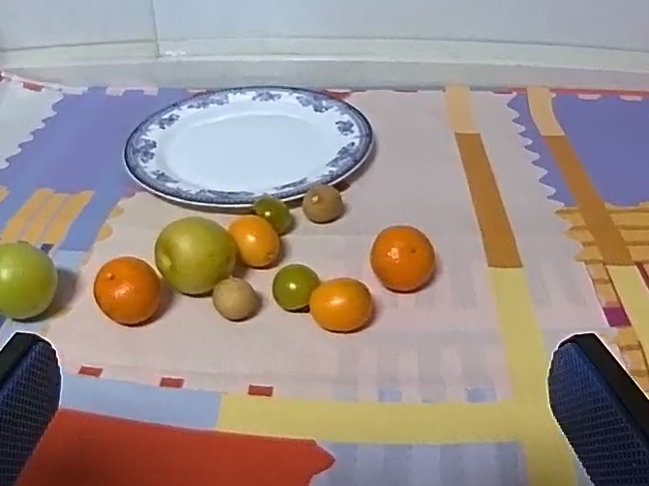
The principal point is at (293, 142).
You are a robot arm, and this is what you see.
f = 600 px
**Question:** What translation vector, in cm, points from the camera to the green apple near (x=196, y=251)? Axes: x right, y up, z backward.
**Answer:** (-6.5, -5.5, -35.1)

